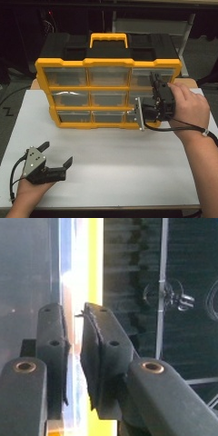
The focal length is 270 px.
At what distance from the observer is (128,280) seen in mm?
2122

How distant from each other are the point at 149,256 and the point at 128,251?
6.55 inches

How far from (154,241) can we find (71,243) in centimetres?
215.4

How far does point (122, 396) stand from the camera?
8.2cm

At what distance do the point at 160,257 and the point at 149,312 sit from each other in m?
0.421

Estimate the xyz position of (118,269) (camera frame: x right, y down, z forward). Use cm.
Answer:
(6.7, -44.1, 208.7)

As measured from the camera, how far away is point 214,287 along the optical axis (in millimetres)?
1367

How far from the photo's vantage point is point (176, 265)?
2.204m

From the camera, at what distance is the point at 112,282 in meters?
2.086

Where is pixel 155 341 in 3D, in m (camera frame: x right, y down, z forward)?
(0.355, 0.115, 2.256)

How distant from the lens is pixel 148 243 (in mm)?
2118

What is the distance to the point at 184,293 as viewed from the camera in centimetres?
222.5

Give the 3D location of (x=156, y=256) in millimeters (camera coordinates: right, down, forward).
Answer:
(354, -539, 2153)

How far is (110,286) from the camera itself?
6.837 ft

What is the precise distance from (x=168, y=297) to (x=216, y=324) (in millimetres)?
536

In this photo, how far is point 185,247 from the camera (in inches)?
86.77

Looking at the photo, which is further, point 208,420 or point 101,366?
point 101,366

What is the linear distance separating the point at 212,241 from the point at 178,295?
50.2cm

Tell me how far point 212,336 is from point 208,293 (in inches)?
46.56
